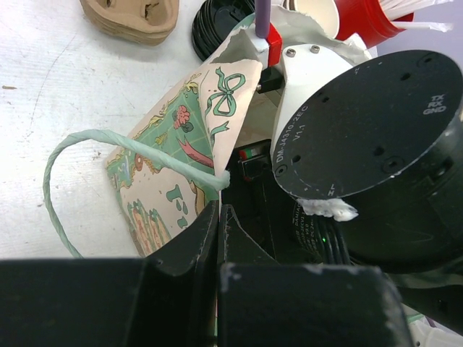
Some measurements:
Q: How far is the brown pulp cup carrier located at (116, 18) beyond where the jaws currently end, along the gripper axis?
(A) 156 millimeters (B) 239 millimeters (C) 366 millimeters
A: B
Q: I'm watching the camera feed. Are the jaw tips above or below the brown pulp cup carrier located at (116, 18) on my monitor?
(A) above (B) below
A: B
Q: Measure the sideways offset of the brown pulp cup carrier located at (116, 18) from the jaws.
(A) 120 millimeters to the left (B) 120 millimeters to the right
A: A
